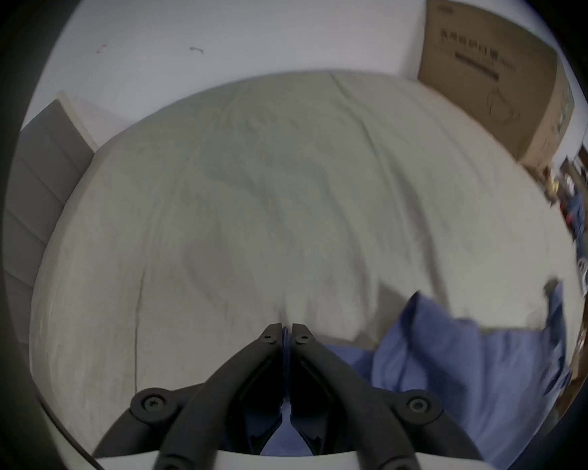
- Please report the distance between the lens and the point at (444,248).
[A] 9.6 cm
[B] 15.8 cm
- B
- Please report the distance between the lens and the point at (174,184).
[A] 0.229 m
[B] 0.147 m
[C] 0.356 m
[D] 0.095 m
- A
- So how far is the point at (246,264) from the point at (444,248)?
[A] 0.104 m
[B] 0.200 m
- B
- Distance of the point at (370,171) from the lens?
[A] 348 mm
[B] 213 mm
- B
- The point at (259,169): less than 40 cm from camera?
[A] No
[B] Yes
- B
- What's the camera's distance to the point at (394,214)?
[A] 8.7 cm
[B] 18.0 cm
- B
